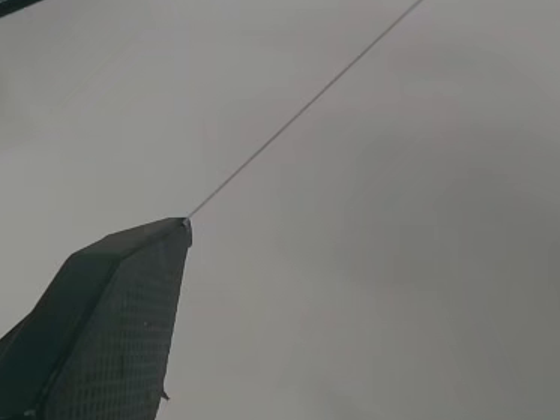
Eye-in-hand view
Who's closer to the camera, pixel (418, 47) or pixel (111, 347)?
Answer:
pixel (111, 347)
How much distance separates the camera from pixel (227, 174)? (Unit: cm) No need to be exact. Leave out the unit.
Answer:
27
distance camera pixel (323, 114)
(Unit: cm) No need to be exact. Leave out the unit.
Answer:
28
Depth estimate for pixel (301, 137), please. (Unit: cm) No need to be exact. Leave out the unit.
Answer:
27
